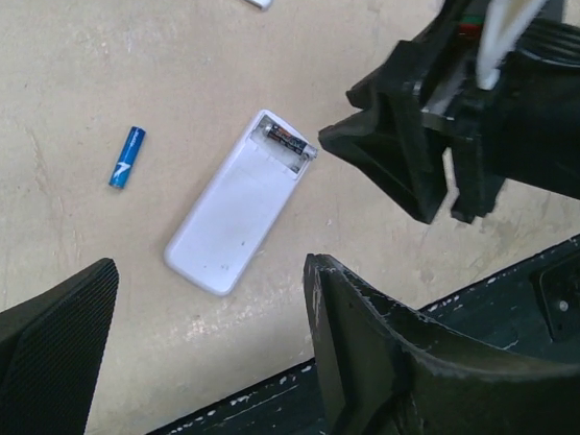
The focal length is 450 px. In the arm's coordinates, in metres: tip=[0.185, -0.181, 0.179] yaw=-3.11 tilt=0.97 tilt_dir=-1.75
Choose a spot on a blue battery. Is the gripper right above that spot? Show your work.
Blue battery: pixel (127, 156)
Where the gripper would land: (152, 244)
Gap right in the picture: about -0.019 m
Gap up in the picture: about 0.058 m
Picture right, in the arm's axes = (cos(yaw), sin(yaw)) = (cos(-3.11), sin(-3.11)) = (-1.000, -0.032)
Picture up, in the arm's axes = (-sin(yaw), cos(yaw)) = (0.032, -1.000)
Move = gap right * picture right + gap up * picture up = -0.019 * (-1.000, -0.032) + 0.058 * (0.032, -1.000) = (0.021, -0.057) m
New position = tip + move = (0.185, -0.181) + (0.021, -0.057) = (0.206, -0.238) m
Length of the move = sqrt(0.021^2 + (-0.057)^2) = 0.061 m
Lined up (within 0.02 m)? 0.061 >= 0.02, so no
